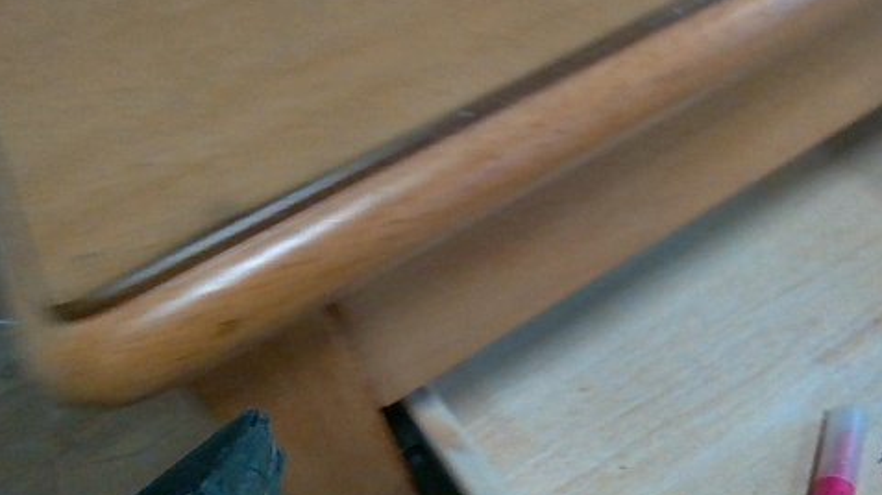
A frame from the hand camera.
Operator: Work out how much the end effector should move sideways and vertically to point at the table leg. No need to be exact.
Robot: left: 57 millimetres, down: 94 millimetres
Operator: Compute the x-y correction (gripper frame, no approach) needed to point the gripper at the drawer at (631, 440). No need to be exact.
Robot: right: 50 millimetres, down: 151 millimetres
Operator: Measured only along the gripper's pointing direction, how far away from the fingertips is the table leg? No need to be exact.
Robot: 93 millimetres
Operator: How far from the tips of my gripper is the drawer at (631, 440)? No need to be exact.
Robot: 236 millimetres
